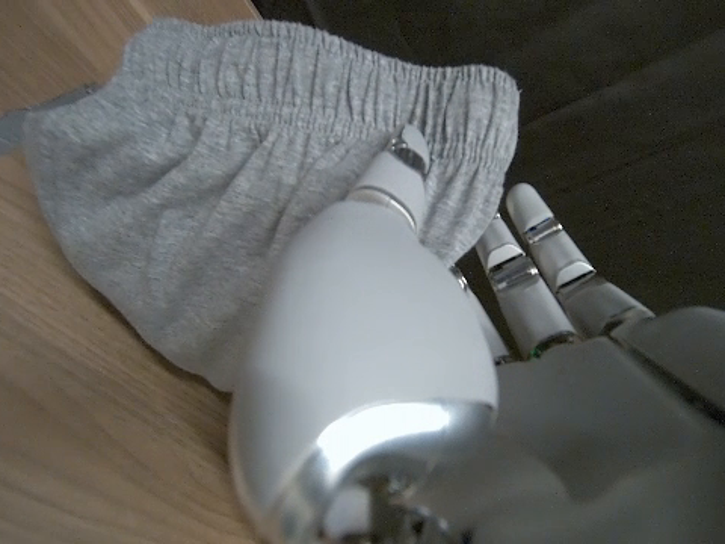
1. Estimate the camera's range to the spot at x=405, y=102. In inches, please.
Looks like 5.2 in.
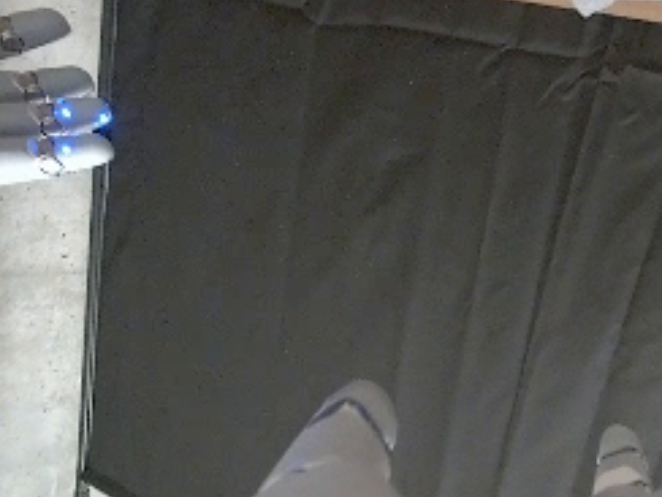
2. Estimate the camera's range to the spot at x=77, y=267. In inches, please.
Looks like 50.7 in.
